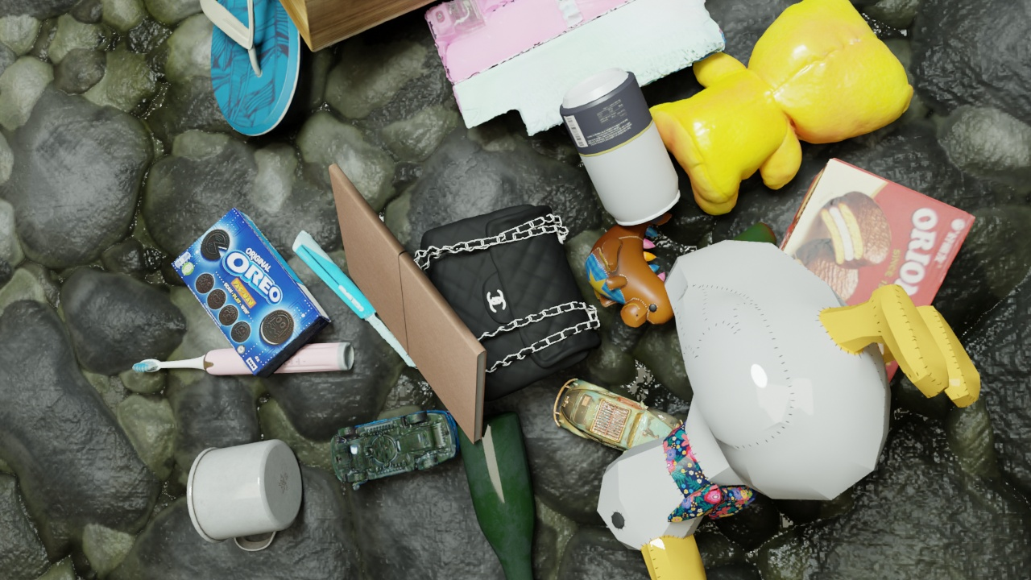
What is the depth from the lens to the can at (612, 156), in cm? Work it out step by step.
Edge pixels: (588, 77), (653, 220)
True span parallel to the image plane ≈ 12.7 cm
Span in pixels = √((653 - 588)² + (220 - 77)²) = 157 px
Focal length ≈ 740 px
Distance = focal length · true span / span in pixels = 740 · 12.7 / 157 = 59.9 cm
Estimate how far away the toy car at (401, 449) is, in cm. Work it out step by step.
Edge pixels: (331, 463), (458, 432)
True span parallel to the image plane ≈ 11.6 cm
Span in pixels = √((458 - 331)² + (463 - 432)²) = 131 px
Distance = focal length · true span / span in pixels = 740 · 11.6 / 131 = 65.5 cm
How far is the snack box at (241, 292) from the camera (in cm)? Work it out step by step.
Edge pixels: (203, 233), (297, 351)
True span parallel to the image plane ≈ 14.1 cm
Span in pixels = √((297 - 203)² + (351 - 233)²) = 151 px
Distance = focal length · true span / span in pixels = 740 · 14.1 / 151 = 69.1 cm
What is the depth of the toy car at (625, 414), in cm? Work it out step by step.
Edge pixels: (557, 394), (664, 437)
True span parallel to the image plane ≈ 9.7 cm
Span in pixels = √((664 - 557)² + (437 - 394)²) = 115 px
Distance = focal length · true span / span in pixels = 740 · 9.7 / 115 = 62.4 cm
